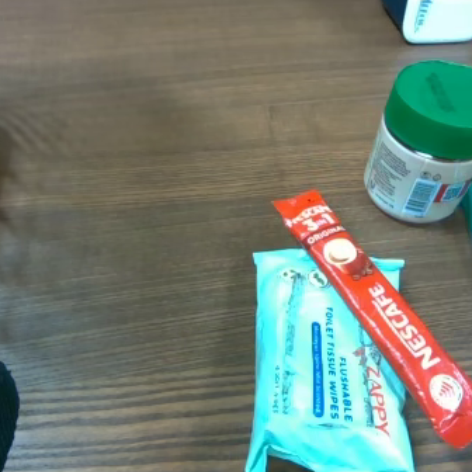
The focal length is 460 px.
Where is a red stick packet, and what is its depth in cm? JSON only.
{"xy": [443, 389], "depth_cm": 20.0}
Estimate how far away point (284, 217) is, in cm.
26.7
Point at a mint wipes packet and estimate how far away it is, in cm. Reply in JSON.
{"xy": [328, 426], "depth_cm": 18.9}
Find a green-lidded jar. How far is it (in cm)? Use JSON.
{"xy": [446, 113], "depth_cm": 24.7}
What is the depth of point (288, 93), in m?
0.394
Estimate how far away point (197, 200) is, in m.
0.312
